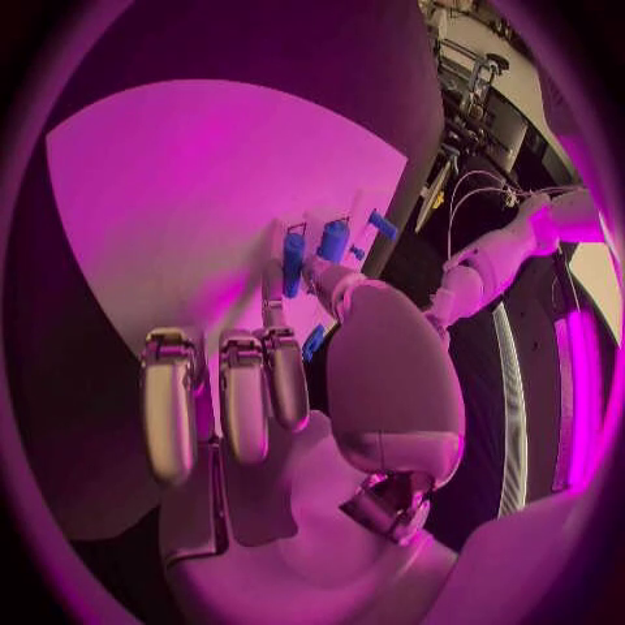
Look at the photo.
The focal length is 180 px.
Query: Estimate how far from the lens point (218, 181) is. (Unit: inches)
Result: 2.8 in or so.
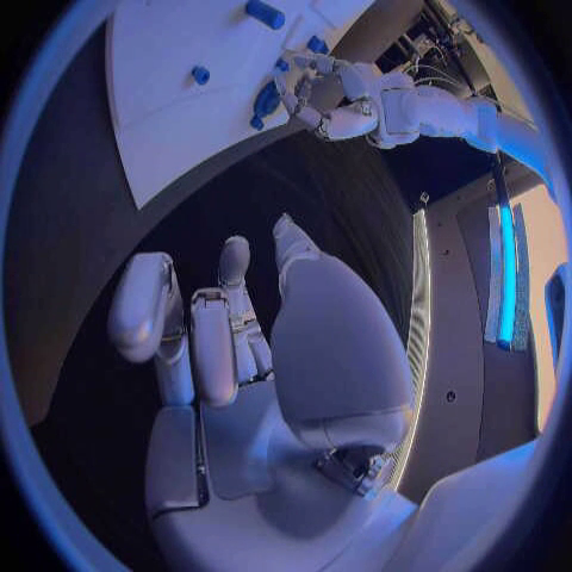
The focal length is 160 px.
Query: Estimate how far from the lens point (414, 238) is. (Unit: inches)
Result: 84.0 in or so.
